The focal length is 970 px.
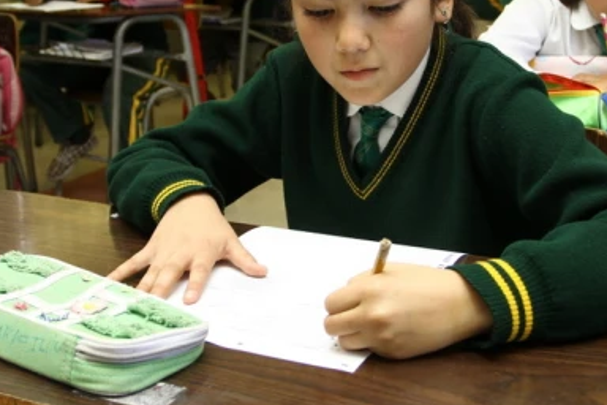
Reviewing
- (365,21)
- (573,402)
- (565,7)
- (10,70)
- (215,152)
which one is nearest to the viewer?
(573,402)

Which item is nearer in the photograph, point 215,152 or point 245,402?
point 245,402

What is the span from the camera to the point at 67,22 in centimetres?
376

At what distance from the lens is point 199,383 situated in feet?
2.12

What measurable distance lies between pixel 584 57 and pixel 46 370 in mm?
1596

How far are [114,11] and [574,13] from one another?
1693 millimetres

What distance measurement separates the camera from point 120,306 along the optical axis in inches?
27.2

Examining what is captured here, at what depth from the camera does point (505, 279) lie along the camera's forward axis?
2.21ft

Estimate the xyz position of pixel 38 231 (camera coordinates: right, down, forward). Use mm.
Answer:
(-261, 28, 981)

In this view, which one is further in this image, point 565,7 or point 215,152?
point 565,7

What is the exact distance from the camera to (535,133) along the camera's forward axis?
2.85 feet

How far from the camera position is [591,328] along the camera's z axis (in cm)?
68

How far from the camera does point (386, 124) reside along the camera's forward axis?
999mm

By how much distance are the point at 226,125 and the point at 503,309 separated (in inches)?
20.2

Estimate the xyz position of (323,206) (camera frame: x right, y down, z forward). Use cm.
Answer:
(2, 0, 105)

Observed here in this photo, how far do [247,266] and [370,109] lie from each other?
255mm

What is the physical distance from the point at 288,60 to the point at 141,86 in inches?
101

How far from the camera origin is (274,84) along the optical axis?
110cm

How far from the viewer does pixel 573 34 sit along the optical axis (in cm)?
205

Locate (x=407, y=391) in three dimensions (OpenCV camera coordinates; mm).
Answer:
(66, 120, 620)

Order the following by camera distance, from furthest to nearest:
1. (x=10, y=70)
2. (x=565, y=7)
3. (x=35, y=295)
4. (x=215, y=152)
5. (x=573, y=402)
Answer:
(x=10, y=70), (x=565, y=7), (x=215, y=152), (x=35, y=295), (x=573, y=402)

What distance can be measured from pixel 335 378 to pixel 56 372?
0.59 feet
